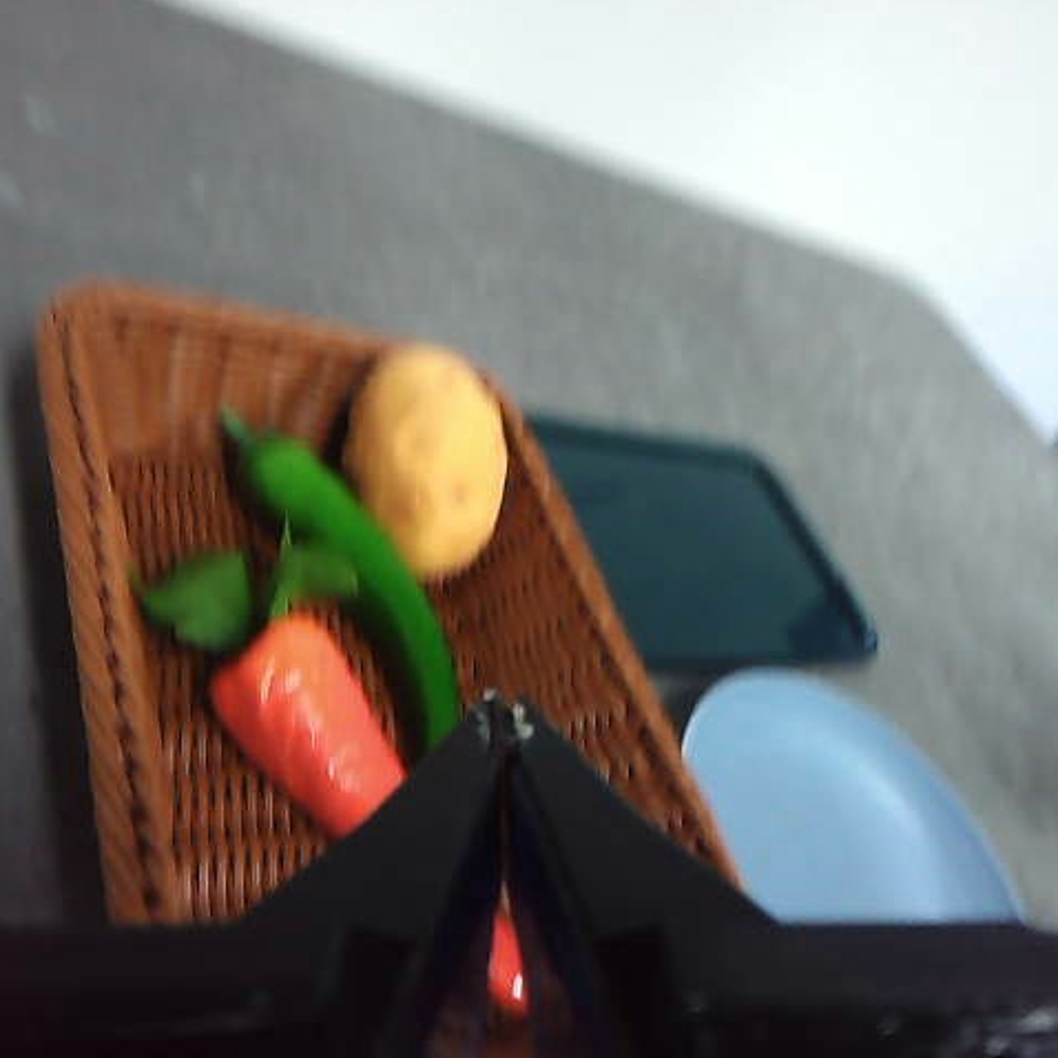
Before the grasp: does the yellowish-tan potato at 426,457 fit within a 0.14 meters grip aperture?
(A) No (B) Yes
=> (B)
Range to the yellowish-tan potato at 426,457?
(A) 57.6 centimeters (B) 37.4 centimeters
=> (B)
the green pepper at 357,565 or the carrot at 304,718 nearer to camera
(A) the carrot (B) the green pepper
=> (A)
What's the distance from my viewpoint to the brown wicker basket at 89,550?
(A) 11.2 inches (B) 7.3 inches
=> (A)
